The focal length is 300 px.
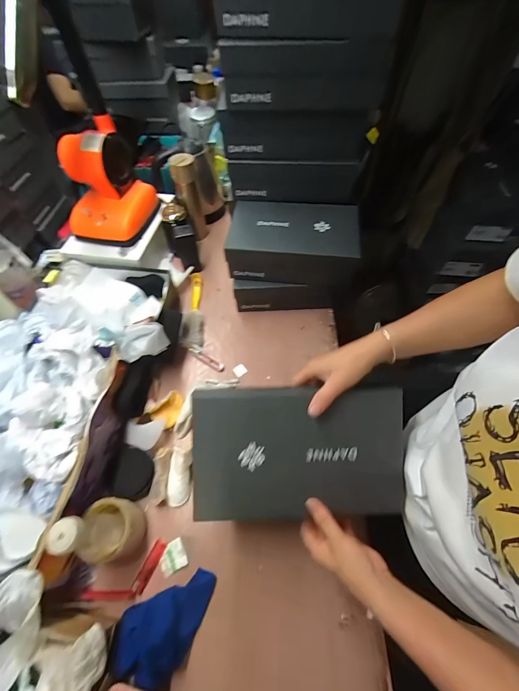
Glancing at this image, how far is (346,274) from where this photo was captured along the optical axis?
0.706m

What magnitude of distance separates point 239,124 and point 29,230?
62.8cm

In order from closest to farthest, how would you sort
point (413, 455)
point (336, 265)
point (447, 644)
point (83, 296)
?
point (447, 644)
point (413, 455)
point (336, 265)
point (83, 296)

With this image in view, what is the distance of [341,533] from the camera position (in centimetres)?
38.6

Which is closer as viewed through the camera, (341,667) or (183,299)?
(341,667)

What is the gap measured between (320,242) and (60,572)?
76.0cm

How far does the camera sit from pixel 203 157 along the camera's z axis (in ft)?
2.819

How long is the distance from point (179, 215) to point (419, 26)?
26.15 inches

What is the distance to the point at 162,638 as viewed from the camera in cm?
44.8

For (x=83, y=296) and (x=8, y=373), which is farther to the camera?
(x=83, y=296)

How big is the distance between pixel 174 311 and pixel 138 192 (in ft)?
1.152

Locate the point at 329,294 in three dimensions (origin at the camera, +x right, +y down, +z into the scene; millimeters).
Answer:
(180, -131, 757)

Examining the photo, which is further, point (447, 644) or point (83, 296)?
point (83, 296)

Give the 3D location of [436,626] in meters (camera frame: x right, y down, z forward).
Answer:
(0.183, 0.291, 0.305)

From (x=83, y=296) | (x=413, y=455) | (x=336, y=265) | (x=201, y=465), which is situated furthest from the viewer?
(x=83, y=296)

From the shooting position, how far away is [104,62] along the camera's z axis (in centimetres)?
82.9

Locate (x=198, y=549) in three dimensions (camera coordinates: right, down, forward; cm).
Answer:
(-10.8, 36.1, 52.2)

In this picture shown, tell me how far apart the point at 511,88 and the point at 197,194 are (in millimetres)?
985

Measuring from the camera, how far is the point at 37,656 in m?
0.387

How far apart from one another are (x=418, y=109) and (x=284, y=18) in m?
0.598

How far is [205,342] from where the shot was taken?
74.0 cm

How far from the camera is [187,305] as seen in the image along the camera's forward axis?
860 millimetres

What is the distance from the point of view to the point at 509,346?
0.860ft
